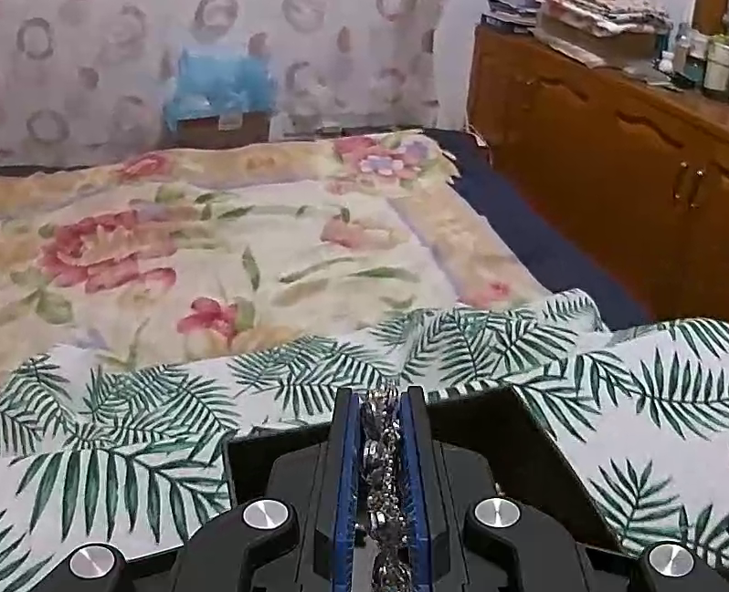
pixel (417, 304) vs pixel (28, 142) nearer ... pixel (417, 304)
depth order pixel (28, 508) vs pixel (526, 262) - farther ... pixel (526, 262)
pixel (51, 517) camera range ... 8.8 inches
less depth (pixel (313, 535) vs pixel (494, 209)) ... pixel (313, 535)
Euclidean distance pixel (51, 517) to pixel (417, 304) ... 27.0 inches
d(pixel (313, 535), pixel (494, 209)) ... 44.9 inches
